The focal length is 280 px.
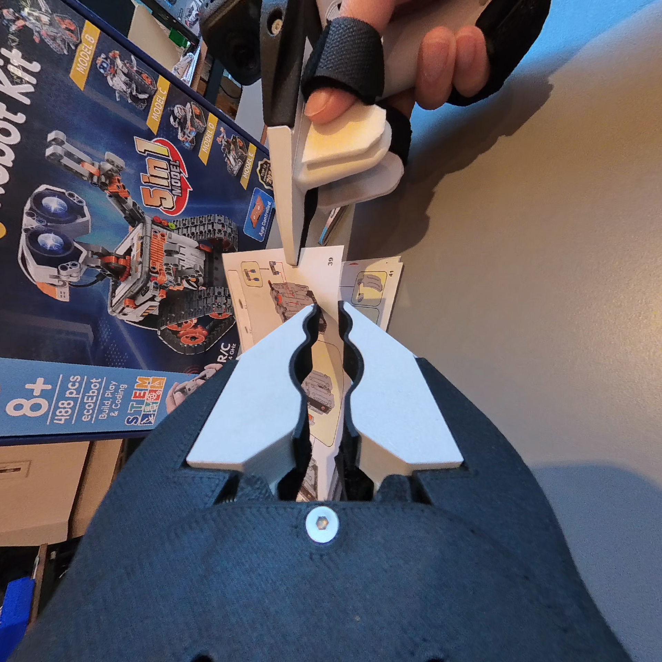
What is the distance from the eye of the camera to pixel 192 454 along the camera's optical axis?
66 millimetres

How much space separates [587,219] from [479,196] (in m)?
0.051

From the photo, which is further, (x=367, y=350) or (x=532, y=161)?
(x=532, y=161)

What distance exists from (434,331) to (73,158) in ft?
0.929

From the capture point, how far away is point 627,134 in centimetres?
11.1

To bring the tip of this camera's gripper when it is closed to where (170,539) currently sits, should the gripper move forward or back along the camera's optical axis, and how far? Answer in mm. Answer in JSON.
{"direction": "back", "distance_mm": 104}

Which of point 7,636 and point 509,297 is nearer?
point 509,297

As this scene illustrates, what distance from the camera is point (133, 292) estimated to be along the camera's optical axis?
243mm

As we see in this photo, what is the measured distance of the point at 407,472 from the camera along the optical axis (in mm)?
63

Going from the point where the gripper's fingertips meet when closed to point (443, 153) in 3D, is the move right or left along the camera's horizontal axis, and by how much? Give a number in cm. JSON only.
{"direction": "right", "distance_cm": 7.1}

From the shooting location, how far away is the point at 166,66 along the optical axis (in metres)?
1.457

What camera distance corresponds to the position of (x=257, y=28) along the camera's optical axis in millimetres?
176

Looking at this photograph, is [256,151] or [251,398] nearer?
[251,398]

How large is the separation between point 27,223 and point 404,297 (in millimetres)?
265

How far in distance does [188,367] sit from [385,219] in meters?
0.235

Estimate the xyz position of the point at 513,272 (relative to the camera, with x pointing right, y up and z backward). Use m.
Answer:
(0.086, 0.027, -0.131)

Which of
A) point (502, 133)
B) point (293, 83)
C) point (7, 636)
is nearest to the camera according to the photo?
point (293, 83)

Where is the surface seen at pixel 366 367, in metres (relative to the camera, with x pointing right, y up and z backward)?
(0.012, -0.012, -0.092)

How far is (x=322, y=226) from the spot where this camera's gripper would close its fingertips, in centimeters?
11.9

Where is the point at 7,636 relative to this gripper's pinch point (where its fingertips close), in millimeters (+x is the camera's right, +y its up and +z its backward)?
(-1481, -1413, -1118)

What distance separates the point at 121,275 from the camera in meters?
0.235

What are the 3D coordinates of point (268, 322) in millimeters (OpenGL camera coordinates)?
(-41, 6, -182)

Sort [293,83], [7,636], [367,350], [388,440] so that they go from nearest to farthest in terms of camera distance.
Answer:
1. [388,440]
2. [367,350]
3. [293,83]
4. [7,636]

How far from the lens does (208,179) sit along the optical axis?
10.59 inches

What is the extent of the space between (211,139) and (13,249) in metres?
0.180

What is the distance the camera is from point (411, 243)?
17.7 cm
